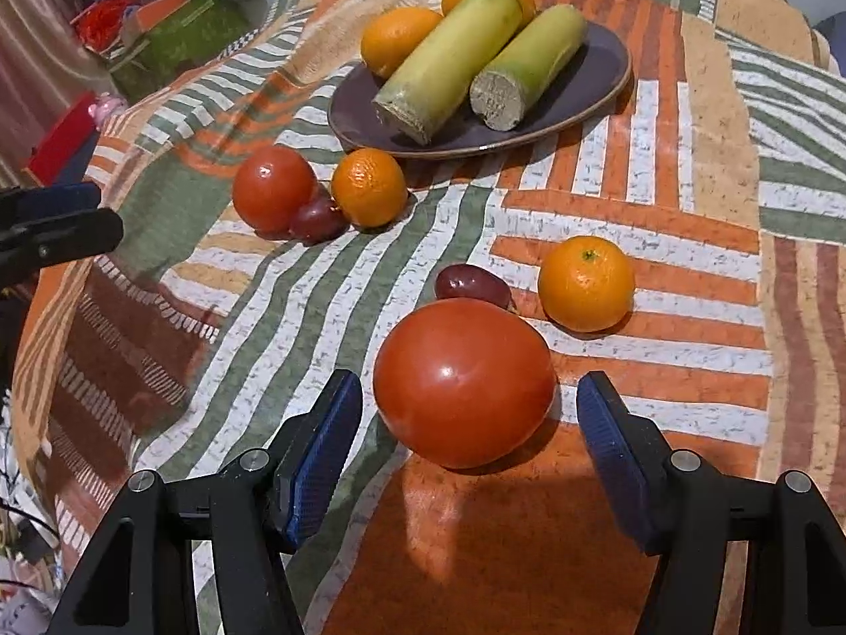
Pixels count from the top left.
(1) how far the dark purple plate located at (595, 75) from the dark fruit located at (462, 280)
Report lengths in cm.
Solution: 15.2 cm
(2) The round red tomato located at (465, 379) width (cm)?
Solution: 4.8 cm
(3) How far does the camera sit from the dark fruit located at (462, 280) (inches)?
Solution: 5.7 in
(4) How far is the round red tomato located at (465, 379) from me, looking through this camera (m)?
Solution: 0.100 m
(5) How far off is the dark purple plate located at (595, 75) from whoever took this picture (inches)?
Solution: 8.2 in
